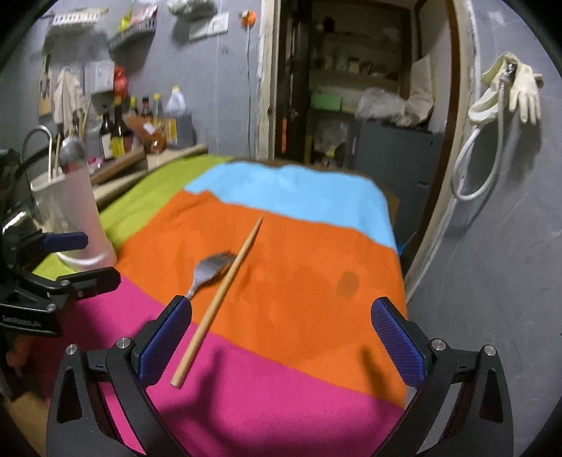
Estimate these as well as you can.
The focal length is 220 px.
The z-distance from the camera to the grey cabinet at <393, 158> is 36.0 in.
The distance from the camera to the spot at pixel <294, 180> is 15.3 in.
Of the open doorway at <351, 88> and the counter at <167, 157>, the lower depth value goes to the counter.
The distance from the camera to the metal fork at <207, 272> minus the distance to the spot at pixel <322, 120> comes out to -58.4 in.
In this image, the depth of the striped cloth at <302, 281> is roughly 8.3 in.
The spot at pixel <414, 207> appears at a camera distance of 39.9 in.
